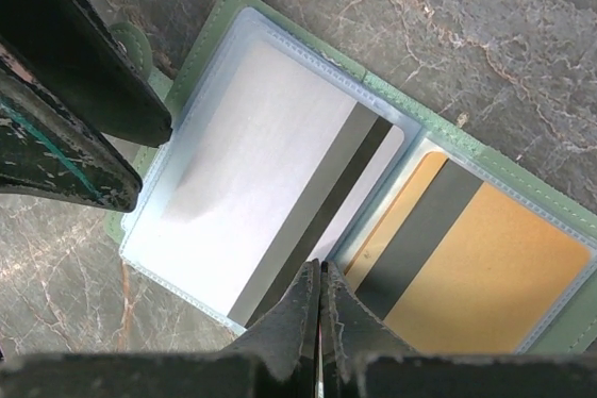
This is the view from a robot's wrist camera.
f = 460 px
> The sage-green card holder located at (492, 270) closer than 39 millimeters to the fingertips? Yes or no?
No.
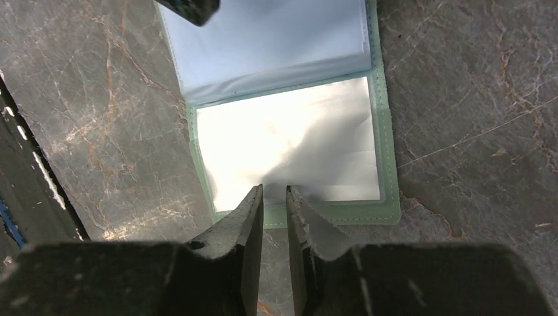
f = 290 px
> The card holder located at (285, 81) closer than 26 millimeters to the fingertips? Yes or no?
No.
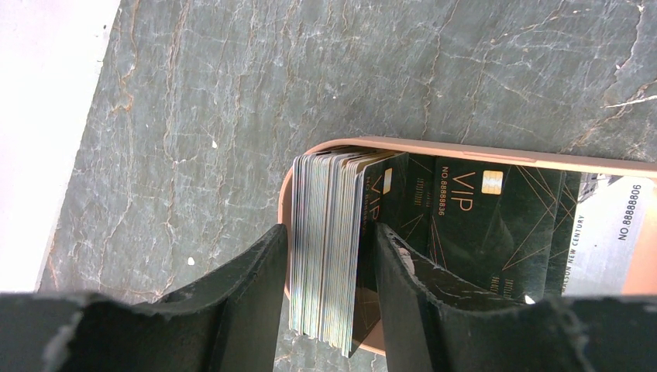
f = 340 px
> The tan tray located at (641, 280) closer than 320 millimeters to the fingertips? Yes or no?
Yes.
